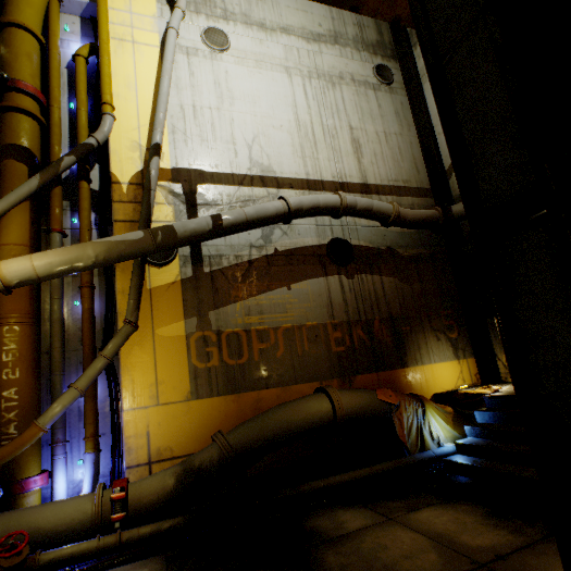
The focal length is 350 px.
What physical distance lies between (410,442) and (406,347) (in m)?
2.75

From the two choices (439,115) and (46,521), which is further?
(46,521)

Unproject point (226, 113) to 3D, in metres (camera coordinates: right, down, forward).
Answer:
(-1.58, -4.56, 9.57)

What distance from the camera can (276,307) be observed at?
8393mm

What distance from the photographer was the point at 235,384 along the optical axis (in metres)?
7.49

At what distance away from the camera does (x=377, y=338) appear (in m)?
9.16

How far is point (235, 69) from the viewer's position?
10131mm

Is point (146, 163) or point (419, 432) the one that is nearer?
point (419, 432)

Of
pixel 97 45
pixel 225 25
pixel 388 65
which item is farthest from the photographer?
pixel 388 65

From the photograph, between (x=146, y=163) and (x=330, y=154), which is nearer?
(x=146, y=163)

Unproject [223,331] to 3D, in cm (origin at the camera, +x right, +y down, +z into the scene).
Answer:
(-140, 105, 775)

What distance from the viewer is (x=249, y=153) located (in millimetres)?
9440

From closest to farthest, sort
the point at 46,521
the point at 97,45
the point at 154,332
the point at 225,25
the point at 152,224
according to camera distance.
1. the point at 46,521
2. the point at 154,332
3. the point at 152,224
4. the point at 97,45
5. the point at 225,25

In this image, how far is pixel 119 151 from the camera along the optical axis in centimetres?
814

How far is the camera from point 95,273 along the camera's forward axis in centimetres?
757

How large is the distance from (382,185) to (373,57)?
5.00m

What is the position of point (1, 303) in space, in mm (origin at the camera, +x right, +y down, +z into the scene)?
(-5195, 352, 6187)

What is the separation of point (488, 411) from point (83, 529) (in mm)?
7325

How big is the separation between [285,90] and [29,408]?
1019 centimetres

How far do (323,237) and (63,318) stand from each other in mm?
6386

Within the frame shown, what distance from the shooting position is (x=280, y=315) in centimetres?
836

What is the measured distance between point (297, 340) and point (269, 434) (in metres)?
2.61

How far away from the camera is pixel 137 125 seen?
27.9 ft
